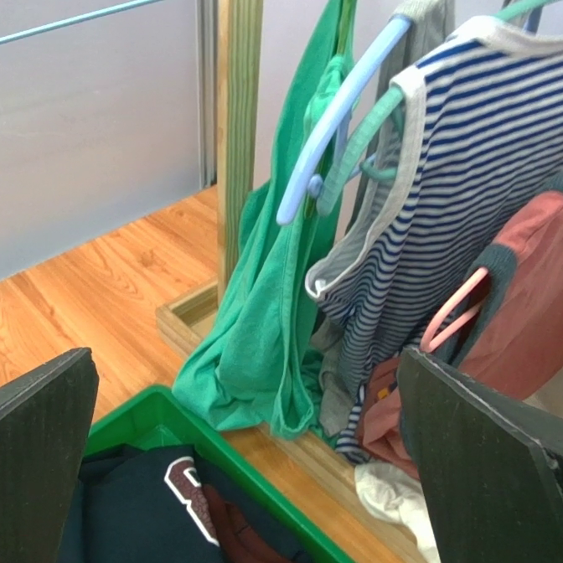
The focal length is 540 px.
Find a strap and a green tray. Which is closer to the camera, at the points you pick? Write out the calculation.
Strap: at (392, 97), depth ≈ 29.1 cm
Green tray: at (150, 424), depth ≈ 62.7 cm
Depths: 29.1 < 62.7
Closer to the camera: strap
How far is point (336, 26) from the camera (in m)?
0.53
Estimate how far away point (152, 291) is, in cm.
82.4
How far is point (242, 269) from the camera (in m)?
0.68
